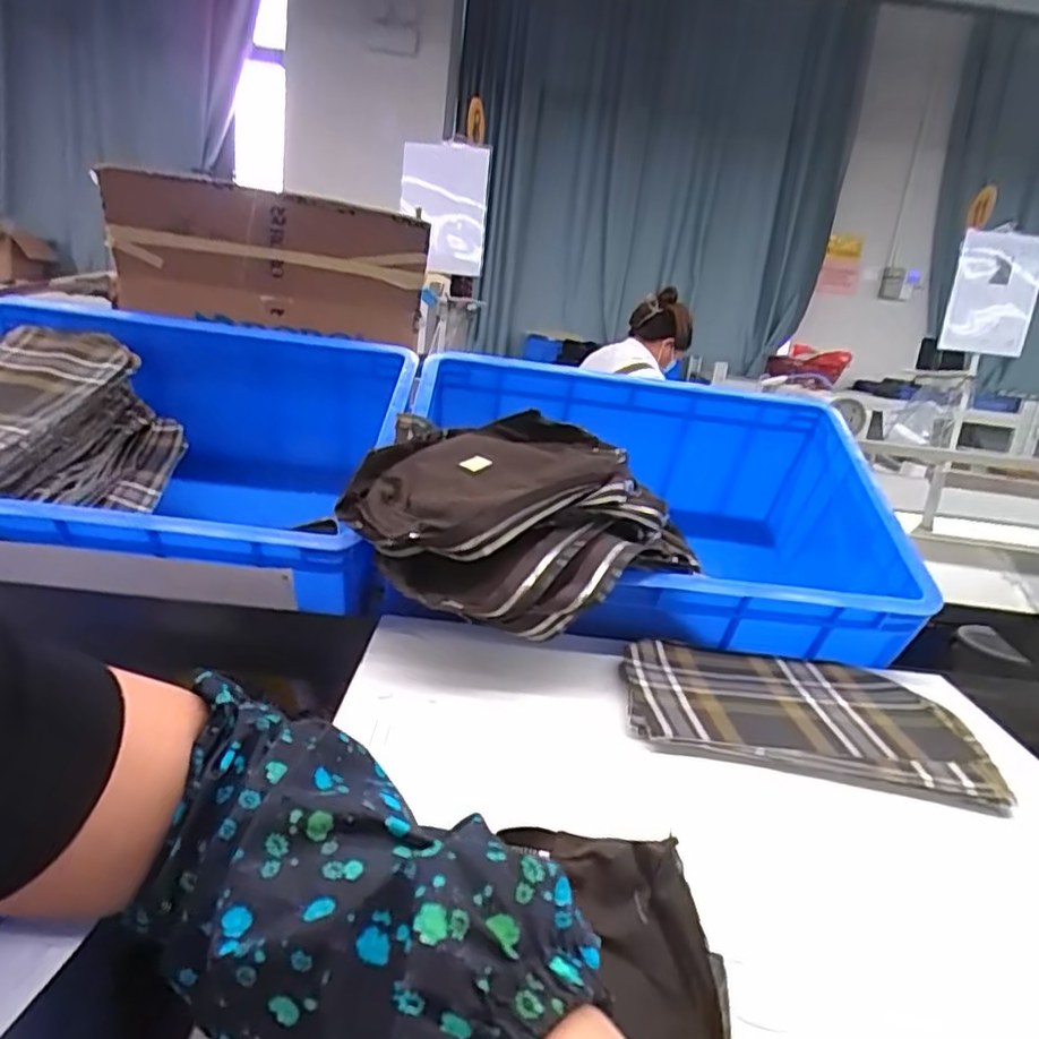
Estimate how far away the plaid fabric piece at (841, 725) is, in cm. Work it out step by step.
Edge pixels: (624, 685), (989, 755)
Real span ≈ 30.1 cm
Span in the image = √((989 - 624)² + (755 - 685)²) = 372 px
Focal length ≈ 700 px
Depth = focal length × real span / span in the image = 700 × 30.1 / 372 = 56.6 cm
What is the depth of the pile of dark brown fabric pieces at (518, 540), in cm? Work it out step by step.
Edge pixels: (364, 457), (700, 570)
Real span ≈ 33.1 cm
Span in the image = √((700 - 364)² + (570 - 457)²) = 354 px
Depth = focal length × real span / span in the image = 700 × 33.1 / 354 = 65.5 cm
